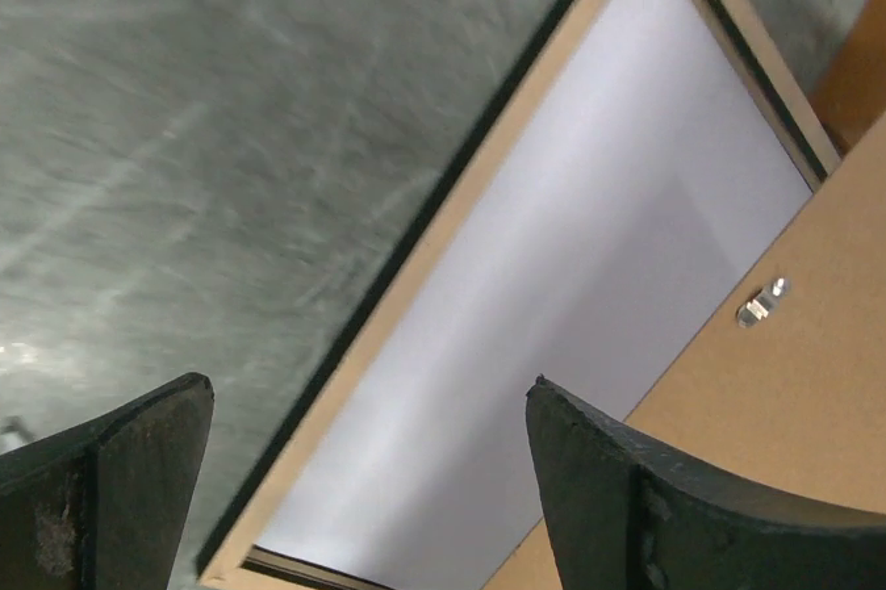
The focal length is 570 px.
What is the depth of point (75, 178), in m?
0.235
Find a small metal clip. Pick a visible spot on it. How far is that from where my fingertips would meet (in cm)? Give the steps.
Where the fingertips would meet: at (365, 386), depth ≈ 14.9 cm
Small metal clip: at (756, 309), depth ≈ 20.9 cm
Forward = object depth − fingertip depth = 20.9 − 14.9 = 6.0 cm
Right of the fingertips ≈ 14.3 cm
Down from the fingertips ≈ -2.1 cm
Distance = √(forward² + right² + down²) = √(6.0² + 14.3² + (-2.1)²) = 15.6 cm
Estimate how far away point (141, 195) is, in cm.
24.7
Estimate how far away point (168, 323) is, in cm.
26.8
